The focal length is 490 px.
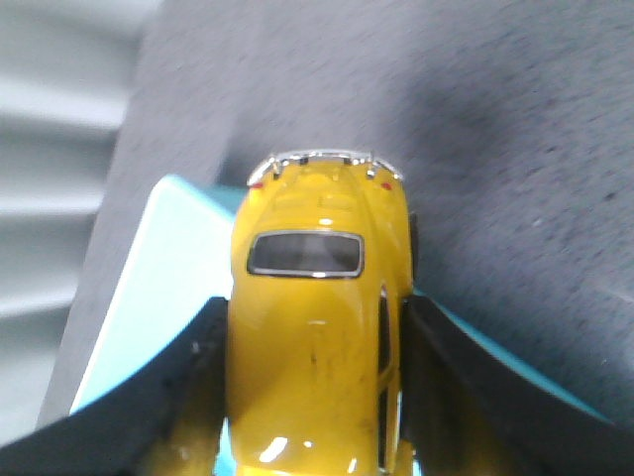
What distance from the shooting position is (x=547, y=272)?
0.283 m

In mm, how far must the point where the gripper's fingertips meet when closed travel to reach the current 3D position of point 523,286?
212

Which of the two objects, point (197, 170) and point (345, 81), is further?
point (197, 170)

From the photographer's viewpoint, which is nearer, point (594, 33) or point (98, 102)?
point (594, 33)

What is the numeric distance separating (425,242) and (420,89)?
0.100 metres

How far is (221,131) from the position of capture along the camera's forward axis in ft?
1.333

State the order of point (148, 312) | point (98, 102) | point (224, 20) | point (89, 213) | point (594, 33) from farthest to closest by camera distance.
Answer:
point (89, 213)
point (98, 102)
point (224, 20)
point (148, 312)
point (594, 33)

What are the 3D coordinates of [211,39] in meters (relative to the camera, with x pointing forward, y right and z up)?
(0.411, -0.089, 0.150)

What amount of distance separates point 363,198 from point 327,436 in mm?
51

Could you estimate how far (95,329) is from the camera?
488mm

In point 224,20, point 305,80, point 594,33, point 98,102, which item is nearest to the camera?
point 594,33

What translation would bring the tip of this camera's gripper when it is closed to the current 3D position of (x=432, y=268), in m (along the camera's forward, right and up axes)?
(0.201, 0.075, 0.001)

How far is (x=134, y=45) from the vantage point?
0.447 meters

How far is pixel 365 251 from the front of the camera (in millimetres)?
104

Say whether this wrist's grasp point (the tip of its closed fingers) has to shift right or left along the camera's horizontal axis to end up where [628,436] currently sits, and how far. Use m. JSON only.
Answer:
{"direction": "right", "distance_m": 0.038}

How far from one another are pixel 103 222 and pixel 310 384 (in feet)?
1.435

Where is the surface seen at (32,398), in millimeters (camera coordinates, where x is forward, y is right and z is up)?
(544, -315, -198)

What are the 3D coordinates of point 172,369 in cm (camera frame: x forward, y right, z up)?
(8.0, -2.4, -2.4)

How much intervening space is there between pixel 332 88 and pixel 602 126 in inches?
6.84

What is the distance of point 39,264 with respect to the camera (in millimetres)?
470

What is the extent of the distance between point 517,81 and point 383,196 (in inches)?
8.52

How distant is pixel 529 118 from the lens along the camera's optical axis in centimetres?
28.8

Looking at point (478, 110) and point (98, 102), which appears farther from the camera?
point (98, 102)

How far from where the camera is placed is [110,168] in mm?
477

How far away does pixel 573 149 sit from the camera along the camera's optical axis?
27.6 cm

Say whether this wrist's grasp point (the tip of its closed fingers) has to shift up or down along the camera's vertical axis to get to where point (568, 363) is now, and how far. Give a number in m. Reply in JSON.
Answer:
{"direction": "down", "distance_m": 0.048}
